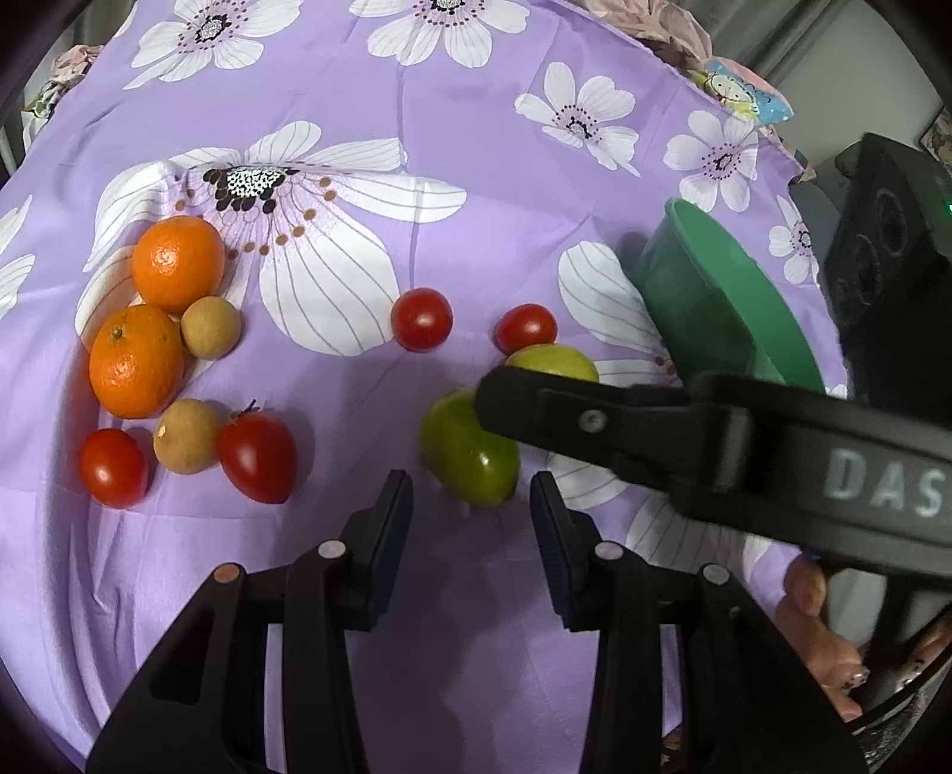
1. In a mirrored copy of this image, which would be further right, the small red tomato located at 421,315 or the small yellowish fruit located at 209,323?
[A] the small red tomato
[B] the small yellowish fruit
[B]
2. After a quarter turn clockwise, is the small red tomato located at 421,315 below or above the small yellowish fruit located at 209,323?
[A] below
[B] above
[A]
